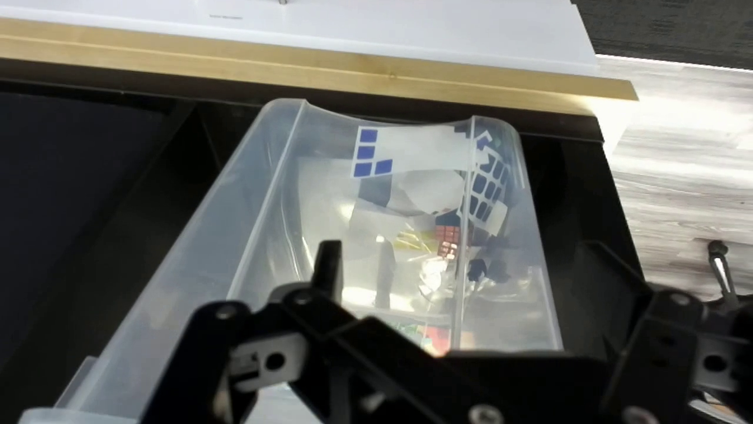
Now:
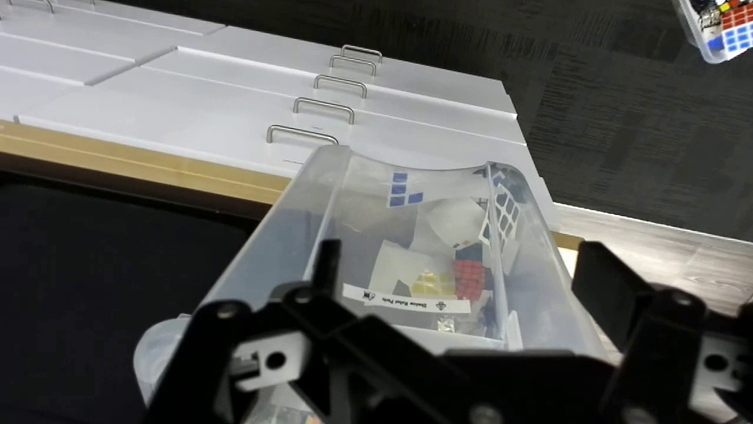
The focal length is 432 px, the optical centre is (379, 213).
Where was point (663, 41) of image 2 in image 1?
out of view
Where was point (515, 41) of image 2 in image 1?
out of view
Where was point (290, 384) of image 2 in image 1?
on the gripper
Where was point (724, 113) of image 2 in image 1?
out of view
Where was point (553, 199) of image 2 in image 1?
[597, 51]
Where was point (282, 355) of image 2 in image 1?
on the gripper
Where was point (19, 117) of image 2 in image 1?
out of view
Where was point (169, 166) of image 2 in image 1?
[55, 38]
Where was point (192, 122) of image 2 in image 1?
out of view
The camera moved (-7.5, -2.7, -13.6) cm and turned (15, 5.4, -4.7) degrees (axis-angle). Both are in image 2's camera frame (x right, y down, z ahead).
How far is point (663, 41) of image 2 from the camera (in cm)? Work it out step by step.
Match in image 1: out of view, so can't triangulate
Depth ≈ 121.9 cm
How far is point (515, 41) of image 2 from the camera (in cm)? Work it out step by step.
Match in image 1: out of view, so can't triangulate
Depth ≈ 126.5 cm
